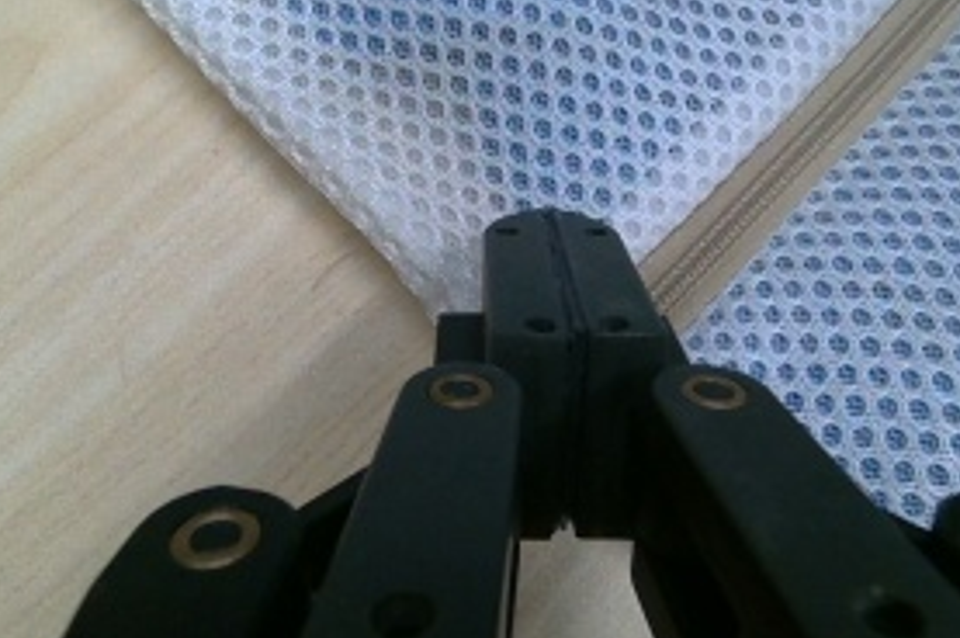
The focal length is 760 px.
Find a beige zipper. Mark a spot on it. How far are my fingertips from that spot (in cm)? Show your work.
Where the fingertips would meet: at (559, 291), depth ≈ 11.2 cm
Beige zipper: at (694, 265), depth ≈ 10.6 cm
Forward = object depth − fingertip depth = 10.6 − 11.2 = -0.6 cm
Right of the fingertips ≈ 1.9 cm
Down from the fingertips ≈ -0.4 cm
Distance = √(forward² + right² + down²) = √((-0.6)² + 1.9² + (-0.4)²) = 2.0 cm
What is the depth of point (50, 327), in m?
0.11
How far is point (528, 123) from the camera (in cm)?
11.3
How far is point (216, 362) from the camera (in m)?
0.11
